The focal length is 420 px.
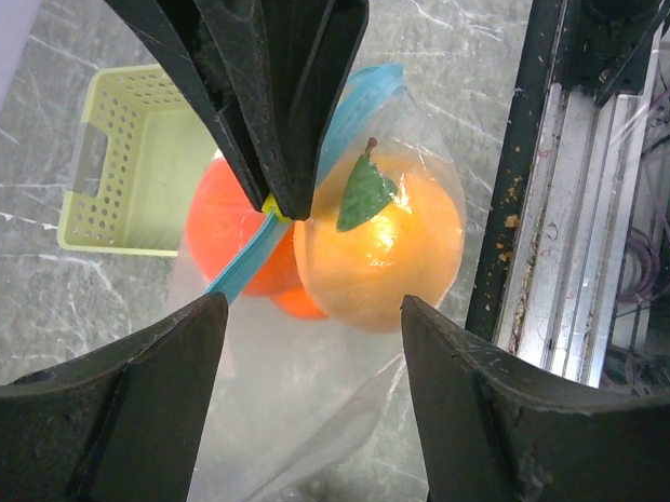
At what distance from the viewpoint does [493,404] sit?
78 mm

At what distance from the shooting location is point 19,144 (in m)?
0.593

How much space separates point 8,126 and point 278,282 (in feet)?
2.088

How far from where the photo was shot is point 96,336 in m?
0.500

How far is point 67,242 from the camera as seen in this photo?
1.437 feet

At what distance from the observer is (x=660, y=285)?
2.613ft

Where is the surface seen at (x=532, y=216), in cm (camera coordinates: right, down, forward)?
(19.1, -3.4, 41.1)

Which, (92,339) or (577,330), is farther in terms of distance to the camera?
(92,339)

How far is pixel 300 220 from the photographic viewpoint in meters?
0.160

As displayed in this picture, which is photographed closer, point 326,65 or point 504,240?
point 326,65

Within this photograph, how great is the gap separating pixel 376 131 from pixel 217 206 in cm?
7.6

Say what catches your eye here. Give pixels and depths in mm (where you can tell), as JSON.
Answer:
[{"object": "zip-top bag", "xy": [298, 421]}, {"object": "basket", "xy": [147, 150], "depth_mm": 532}]

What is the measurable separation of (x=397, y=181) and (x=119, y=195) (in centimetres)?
44.6

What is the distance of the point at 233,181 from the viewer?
0.615 ft

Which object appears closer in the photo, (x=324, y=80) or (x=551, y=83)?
(x=324, y=80)

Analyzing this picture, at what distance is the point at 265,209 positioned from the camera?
0.158 meters

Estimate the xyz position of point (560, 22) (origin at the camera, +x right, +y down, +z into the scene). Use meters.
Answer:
(0.242, -0.246, 0.452)

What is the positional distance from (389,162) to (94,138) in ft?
1.428
